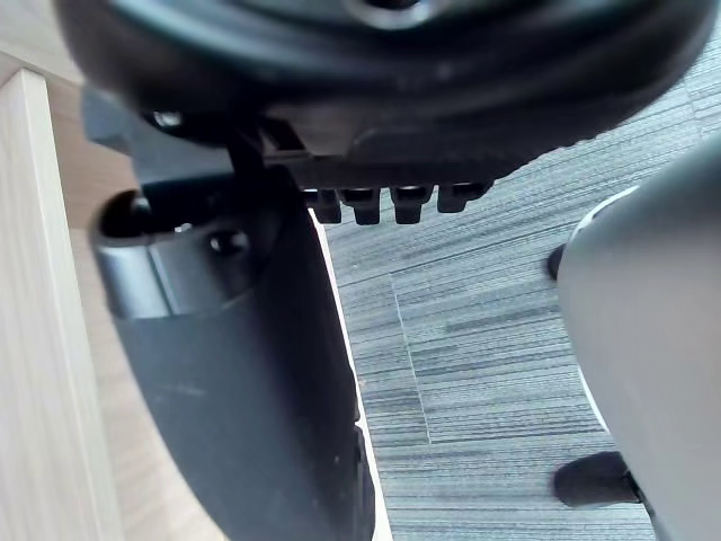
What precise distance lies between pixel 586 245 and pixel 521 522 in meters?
0.596

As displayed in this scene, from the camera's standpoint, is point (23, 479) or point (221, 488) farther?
point (23, 479)

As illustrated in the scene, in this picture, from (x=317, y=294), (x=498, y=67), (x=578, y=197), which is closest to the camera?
(x=498, y=67)

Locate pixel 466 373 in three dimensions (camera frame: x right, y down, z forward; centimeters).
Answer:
(17.0, 16.8, 58.0)

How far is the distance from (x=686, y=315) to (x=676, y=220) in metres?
0.061

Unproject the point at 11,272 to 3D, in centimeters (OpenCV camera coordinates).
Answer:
(-28.9, -0.3, 26.9)

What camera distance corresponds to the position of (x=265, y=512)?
0.211ft

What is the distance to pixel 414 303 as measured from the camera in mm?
615

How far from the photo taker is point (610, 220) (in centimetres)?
13.9

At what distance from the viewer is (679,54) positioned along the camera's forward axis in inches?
1.78

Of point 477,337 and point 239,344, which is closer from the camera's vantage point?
point 239,344

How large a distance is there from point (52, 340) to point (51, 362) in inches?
0.65

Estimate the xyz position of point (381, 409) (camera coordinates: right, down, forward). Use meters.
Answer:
(0.027, 0.256, 0.648)

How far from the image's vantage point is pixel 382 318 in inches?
25.29

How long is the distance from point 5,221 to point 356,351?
0.521 meters

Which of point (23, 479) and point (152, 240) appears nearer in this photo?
point (152, 240)

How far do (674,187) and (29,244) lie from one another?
396 mm

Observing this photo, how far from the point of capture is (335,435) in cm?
6.6

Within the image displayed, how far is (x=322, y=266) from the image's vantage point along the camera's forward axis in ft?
0.223

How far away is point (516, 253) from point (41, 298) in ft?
1.869

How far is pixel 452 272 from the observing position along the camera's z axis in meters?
0.585

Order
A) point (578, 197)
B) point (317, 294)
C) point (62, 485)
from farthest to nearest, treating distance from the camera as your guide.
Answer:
point (578, 197) > point (62, 485) > point (317, 294)

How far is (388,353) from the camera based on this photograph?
0.640 metres
